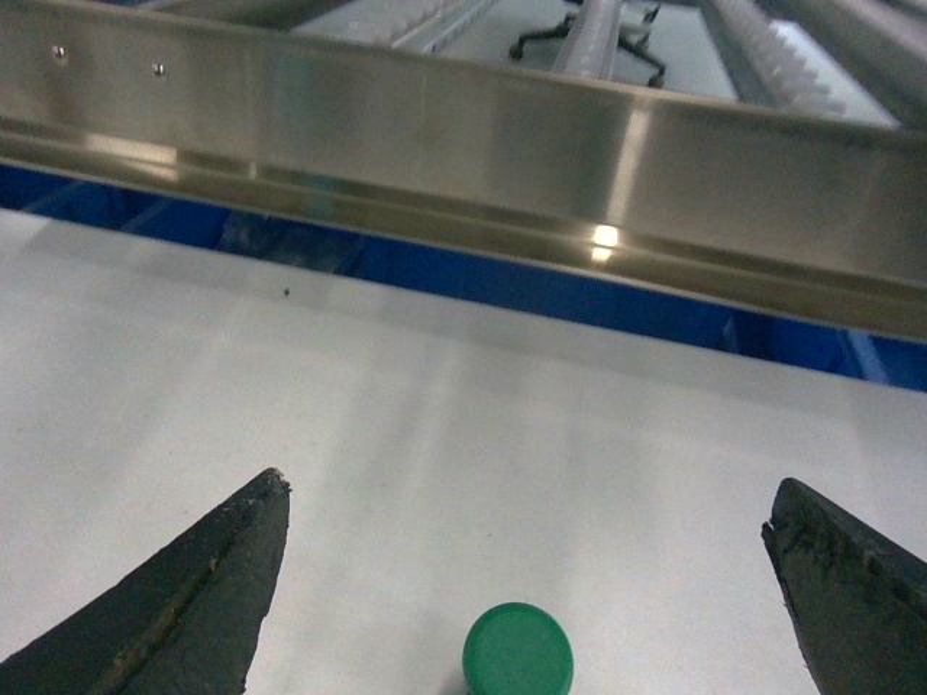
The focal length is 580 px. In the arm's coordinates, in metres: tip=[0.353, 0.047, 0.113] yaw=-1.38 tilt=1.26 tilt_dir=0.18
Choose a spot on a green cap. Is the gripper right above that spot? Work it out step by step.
Green cap: at (517, 649)
Where the gripper would land: (484, 667)
Gap right in the picture: about 0.012 m
Gap up in the picture: about 0.007 m
Picture right, in the arm's axes = (cos(yaw), sin(yaw)) = (cos(-1.38), sin(-1.38)) = (0.190, -0.982)
Picture up, in the arm's axes = (-sin(yaw), cos(yaw)) = (0.982, 0.190)
Move = gap right * picture right + gap up * picture up = 0.012 * (0.190, -0.982) + 0.007 * (0.982, 0.190) = (0.009, -0.010) m
Goal = tip + move = (0.353, 0.047) + (0.009, -0.010) = (0.362, 0.037) m
Length of the move = sqrt(0.009^2 + (-0.010)^2) = 0.013 m
Lined up (within 0.02 m)? 0.013 < 0.02, so yes
